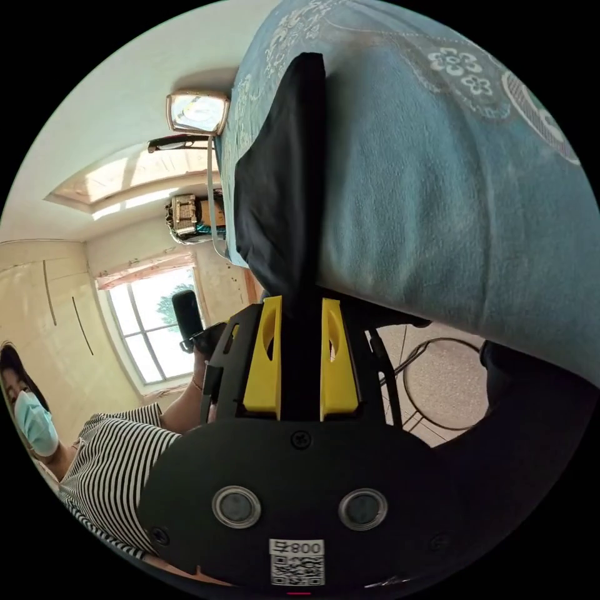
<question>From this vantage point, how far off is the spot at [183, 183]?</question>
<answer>roughly 175.1 cm</answer>
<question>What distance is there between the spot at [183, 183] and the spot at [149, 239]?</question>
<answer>roughly 161.2 cm</answer>
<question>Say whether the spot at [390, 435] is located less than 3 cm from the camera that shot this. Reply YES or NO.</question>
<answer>NO</answer>
